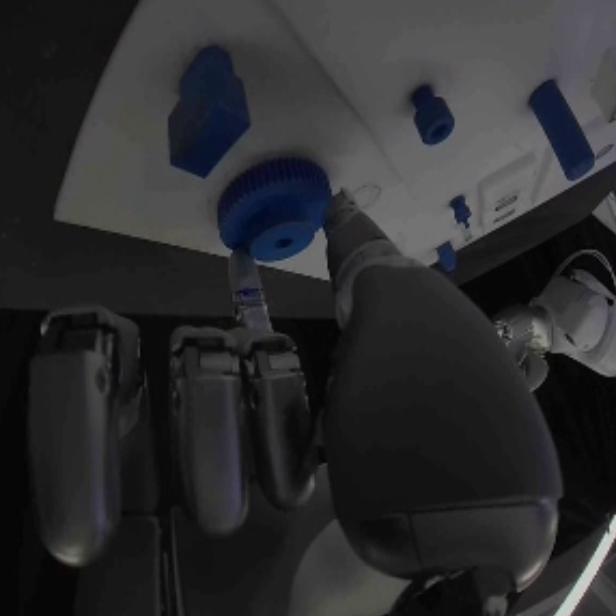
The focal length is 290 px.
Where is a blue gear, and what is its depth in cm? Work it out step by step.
Position in the image: (276, 207)
Opposite edges: (274, 160), (274, 261)
Size in the image = 261 - 160 = 101 px
Real size: about 4.5 cm
Depth = focal length * real size / size in the image = 290 * 4.5 / 101 = 12.9 cm
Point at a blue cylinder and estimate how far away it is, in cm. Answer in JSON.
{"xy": [552, 104], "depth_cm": 9.6}
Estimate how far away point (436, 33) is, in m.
0.07
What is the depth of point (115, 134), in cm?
7.9
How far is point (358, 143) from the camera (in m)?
0.13
